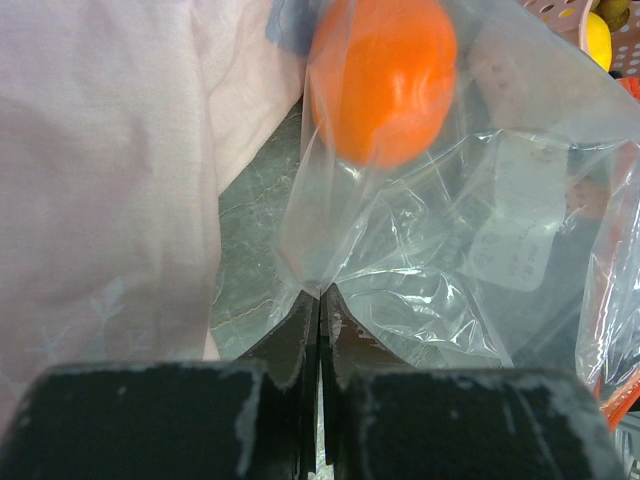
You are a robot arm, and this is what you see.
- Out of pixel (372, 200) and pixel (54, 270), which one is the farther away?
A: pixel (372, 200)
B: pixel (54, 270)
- A
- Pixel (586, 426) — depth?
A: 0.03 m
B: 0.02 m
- A
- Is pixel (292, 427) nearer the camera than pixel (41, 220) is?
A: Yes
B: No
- A
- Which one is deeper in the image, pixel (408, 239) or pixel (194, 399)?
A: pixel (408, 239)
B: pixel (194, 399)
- A
